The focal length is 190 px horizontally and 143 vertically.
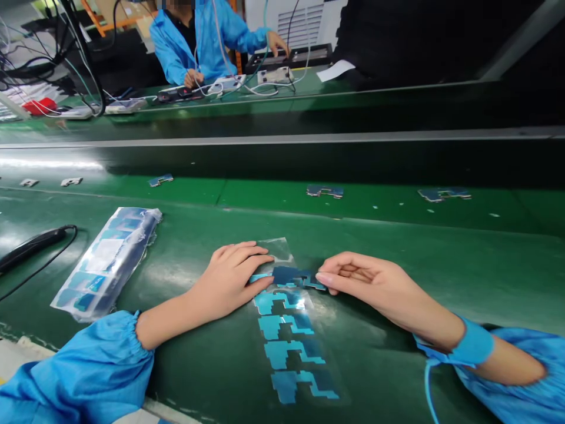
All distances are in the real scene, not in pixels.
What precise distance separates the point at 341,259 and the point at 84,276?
399mm

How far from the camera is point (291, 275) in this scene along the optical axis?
0.26m

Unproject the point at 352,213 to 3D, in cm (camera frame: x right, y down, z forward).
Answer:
(11.7, 0.4, 41.7)

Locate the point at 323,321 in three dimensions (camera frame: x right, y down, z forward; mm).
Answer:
(48, 195, 280)

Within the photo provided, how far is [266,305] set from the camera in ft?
0.91

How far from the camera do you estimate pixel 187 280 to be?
276mm

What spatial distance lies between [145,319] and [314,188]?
1.399 ft

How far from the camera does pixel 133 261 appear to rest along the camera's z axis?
27.4 cm

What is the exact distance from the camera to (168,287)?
26.3 centimetres

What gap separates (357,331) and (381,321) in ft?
0.12

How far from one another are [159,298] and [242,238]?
19.2 centimetres

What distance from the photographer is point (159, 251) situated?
11.77 inches

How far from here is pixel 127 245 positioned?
26.4 cm

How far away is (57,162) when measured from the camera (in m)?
0.47

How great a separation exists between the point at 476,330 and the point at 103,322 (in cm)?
41.7

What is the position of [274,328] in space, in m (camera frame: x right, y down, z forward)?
(-0.014, 0.210, 0.260)

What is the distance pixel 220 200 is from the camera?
0.40 m

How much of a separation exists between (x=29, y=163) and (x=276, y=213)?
976 millimetres
